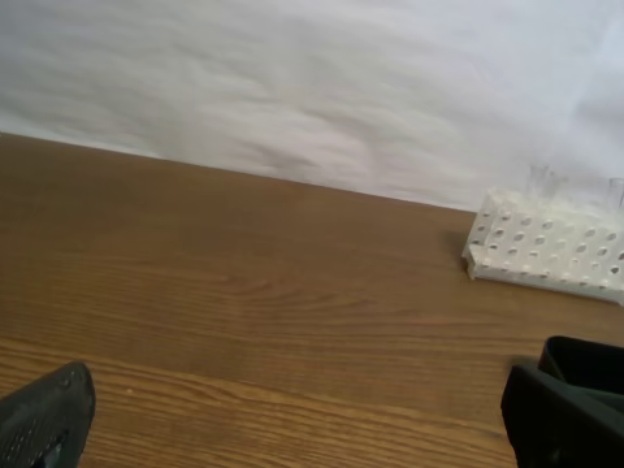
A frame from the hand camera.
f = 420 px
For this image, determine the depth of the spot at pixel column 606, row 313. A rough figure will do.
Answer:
About 46 centimeters
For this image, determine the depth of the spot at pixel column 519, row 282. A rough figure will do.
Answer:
About 48 centimeters
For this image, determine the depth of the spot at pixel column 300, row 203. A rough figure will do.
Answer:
About 57 centimeters
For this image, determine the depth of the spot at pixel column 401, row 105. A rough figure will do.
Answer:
About 58 centimeters
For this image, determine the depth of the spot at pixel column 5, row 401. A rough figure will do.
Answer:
About 7 centimeters
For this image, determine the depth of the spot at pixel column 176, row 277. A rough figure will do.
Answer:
About 40 centimeters
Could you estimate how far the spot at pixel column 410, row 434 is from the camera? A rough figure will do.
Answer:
About 29 centimeters
